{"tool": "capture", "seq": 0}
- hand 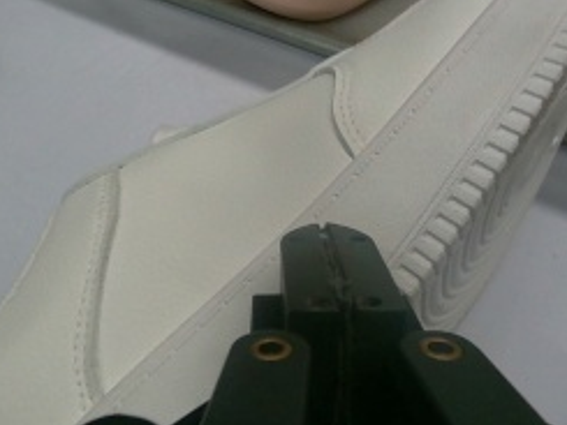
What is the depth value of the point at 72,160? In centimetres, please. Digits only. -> 26.2
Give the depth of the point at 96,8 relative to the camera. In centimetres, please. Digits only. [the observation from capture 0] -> 34.7
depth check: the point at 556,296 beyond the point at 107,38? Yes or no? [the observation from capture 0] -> No
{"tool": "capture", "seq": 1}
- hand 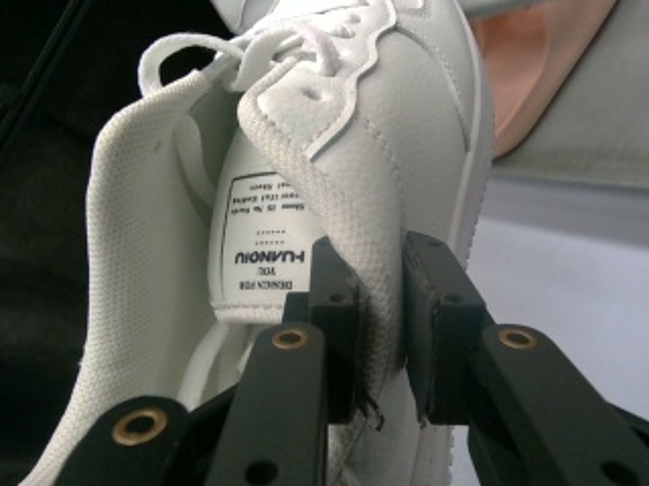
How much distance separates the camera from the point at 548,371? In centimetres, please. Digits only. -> 6.1
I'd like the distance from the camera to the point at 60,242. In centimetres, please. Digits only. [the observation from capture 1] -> 122.5
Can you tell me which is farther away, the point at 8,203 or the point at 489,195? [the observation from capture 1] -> point at 8,203
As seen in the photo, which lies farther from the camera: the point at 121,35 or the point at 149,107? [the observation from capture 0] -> point at 121,35
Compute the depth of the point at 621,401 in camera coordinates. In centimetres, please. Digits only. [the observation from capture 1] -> 26.4
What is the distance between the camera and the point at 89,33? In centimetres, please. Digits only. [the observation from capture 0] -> 32.9
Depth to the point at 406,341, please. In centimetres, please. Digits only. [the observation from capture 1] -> 9.0
